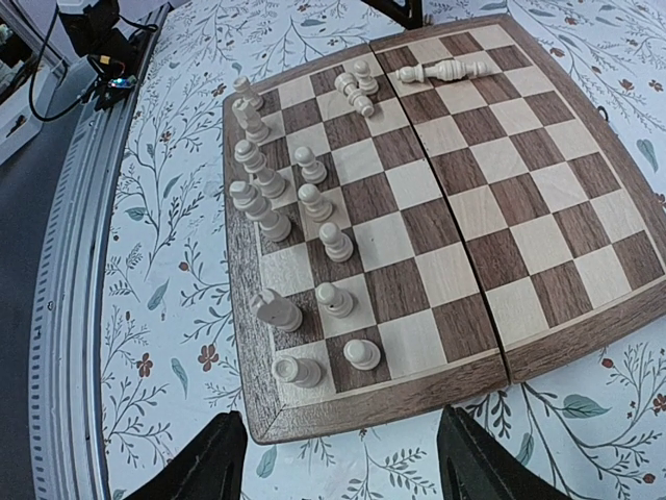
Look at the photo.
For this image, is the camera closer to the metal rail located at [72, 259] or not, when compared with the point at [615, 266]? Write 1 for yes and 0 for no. 0
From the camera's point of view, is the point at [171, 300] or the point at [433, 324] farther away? point at [171, 300]
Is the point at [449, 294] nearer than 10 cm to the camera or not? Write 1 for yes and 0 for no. 0
